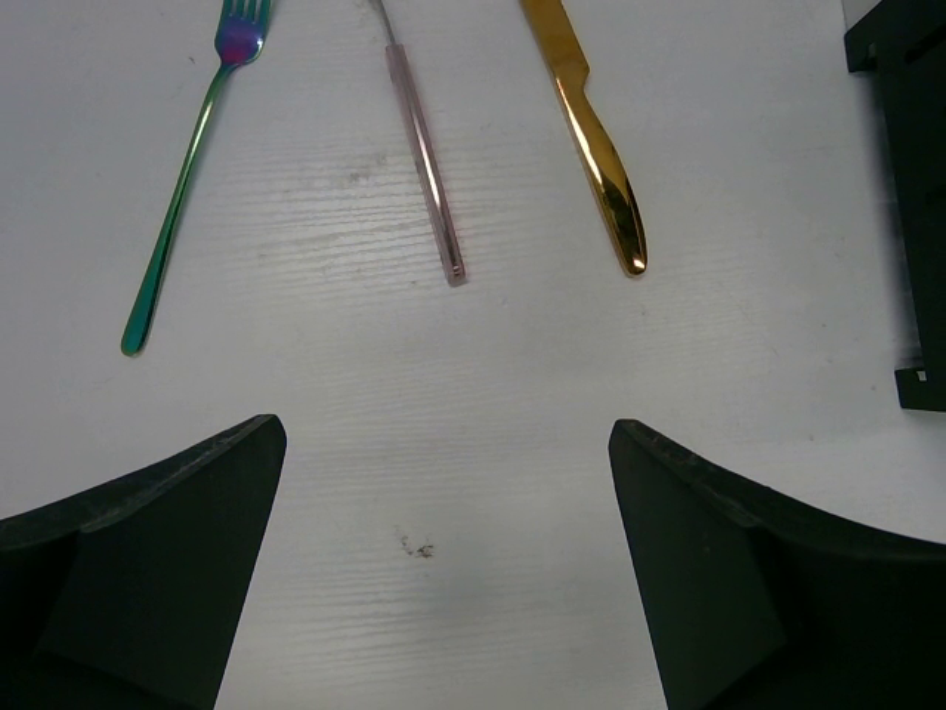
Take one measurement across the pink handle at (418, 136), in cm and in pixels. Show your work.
Physical span ≈ 12.1 cm
Opposite edges: (393, 44), (459, 283)
Span in the image = √((459 − 393)² + (283 − 44)²) = 248 px
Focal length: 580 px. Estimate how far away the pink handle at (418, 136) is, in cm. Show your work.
Depth = focal length × physical span / span in the image = 580 × 12.1 / 248 = 28.3 cm
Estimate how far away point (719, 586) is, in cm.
8.7
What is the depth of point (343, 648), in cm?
27.6
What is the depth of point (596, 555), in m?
0.276
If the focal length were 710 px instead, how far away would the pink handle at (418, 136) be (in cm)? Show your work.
Depth = focal length × physical span / span in the image = 710 × 12.1 / 248 = 34.6 cm
